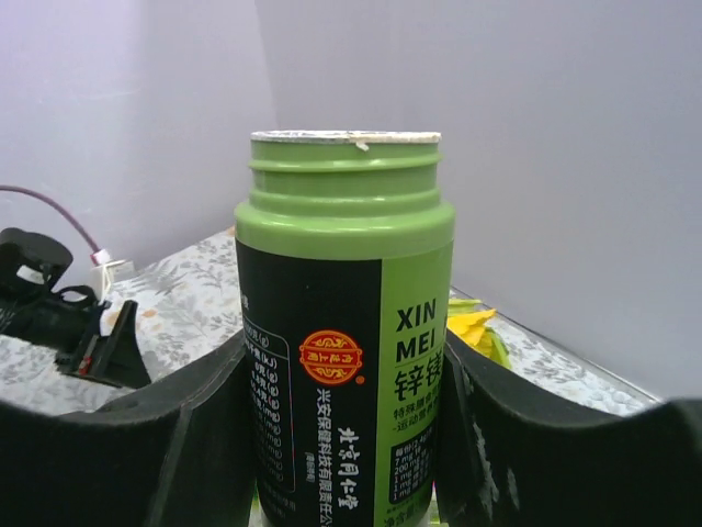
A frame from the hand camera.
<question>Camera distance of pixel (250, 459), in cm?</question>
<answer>11.2 centimetres.</answer>
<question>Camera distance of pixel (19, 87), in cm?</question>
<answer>69.3 centimetres.</answer>
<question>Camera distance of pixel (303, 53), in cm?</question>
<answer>81.8 centimetres.</answer>
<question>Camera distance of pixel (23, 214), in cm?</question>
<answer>77.0 centimetres.</answer>
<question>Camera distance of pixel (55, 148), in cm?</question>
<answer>75.9 centimetres.</answer>
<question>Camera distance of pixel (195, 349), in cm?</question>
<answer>71.2 centimetres.</answer>
